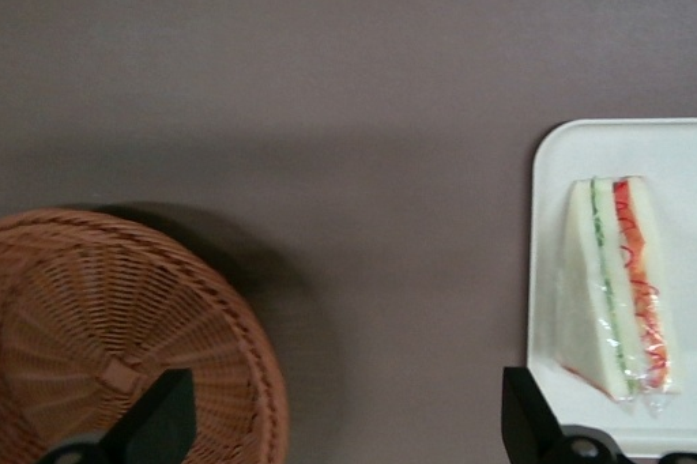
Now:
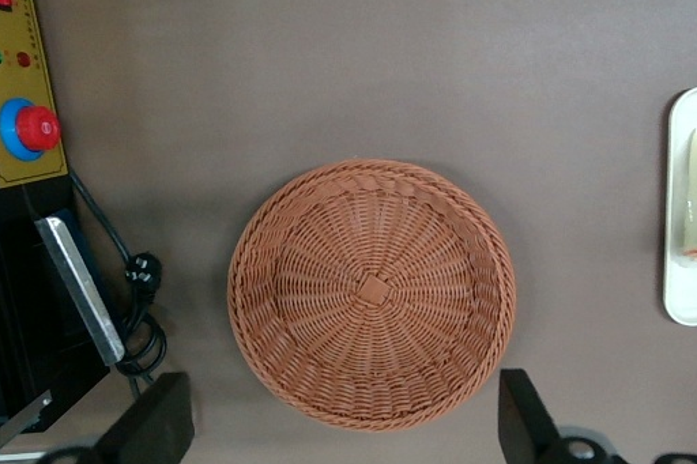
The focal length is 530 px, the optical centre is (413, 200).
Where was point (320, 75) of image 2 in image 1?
[35, 80]
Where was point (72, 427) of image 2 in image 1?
out of view
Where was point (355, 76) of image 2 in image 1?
[84, 84]
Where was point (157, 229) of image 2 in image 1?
out of view
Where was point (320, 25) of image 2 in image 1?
[28, 7]
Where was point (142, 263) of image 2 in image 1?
out of view
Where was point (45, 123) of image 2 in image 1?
out of view
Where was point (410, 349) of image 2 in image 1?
hidden
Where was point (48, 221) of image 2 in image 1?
out of view
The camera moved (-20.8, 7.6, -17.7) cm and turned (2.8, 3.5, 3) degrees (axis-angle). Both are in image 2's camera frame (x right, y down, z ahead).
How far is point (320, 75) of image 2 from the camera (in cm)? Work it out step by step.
Same point in image 1: (35, 80)
Lens distortion: small
Corrected for the turn = (35, 80) rotated by (-2.8, -3.5, -3) degrees = (-18, 123)
Disparity in x = -18 - 320 = -338 px
Pixels from centre = -18 - 413 = -431 px
Depth = (focal length * move right - pixels from centre * move ahead) / disparity = (530 * (-20.8) - (-431) * (-17.7)) / (-338) = (-11024 - 7628.7) / (-338) = -18652.7 / (-338) = 55.2 cm
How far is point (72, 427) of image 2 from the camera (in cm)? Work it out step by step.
Same point in image 1: out of view, so can't triangulate
Estimated depth ~ 62.5 cm
